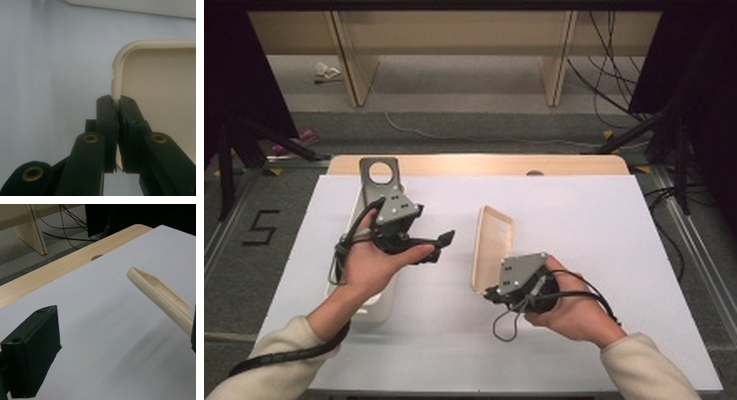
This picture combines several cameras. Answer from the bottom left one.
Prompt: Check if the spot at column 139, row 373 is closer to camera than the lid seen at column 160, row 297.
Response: no

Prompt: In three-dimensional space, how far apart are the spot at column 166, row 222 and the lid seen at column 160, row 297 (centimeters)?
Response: 116.2 centimeters

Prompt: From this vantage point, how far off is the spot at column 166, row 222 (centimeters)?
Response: 115.1 centimeters

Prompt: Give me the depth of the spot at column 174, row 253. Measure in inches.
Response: 17.5 inches

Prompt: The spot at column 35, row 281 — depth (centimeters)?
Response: 44.0 centimeters

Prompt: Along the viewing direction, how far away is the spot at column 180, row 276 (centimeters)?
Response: 38.0 centimeters

